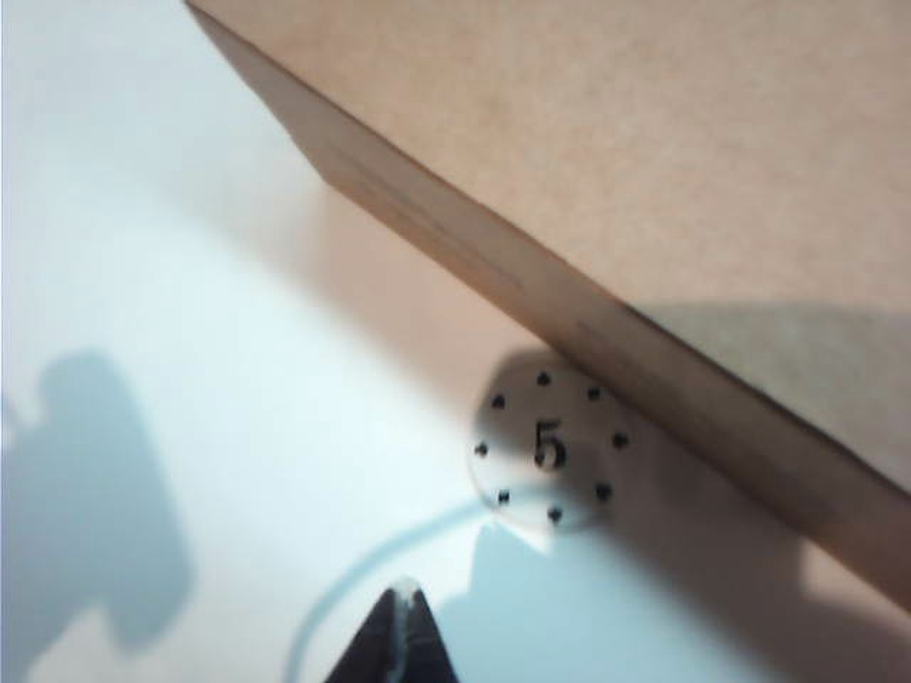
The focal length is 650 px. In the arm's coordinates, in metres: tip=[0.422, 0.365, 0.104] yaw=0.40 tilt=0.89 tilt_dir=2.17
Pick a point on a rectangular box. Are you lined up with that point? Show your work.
Rectangular box: at (627, 171)
Where the gripper would land if it went straight down: (486, 578)
Offset right in the picture ≈ 0.035 m
Offset up in the picture ≈ 0.058 m
Picture right, in the arm's axes = (cos(yaw), sin(yaw)) = (cos(0.40), sin(0.40)) = (0.921, 0.389)
Picture up, in the arm's axes = (-sin(yaw), cos(yaw)) = (-0.389, 0.921)
Move = offset right × picture right + offset up × picture up = 0.035 × (0.921, 0.389) + 0.058 × (-0.389, 0.921) = (0.010, 0.067) m
New position = tip + move = (0.422, 0.365) + (0.010, 0.067) = (0.432, 0.432) m
Length of the move = √(0.010² + 0.067²) = 0.068 m
Lined up (within 0.02 m)? 0.068 ≥ 0.02, so no
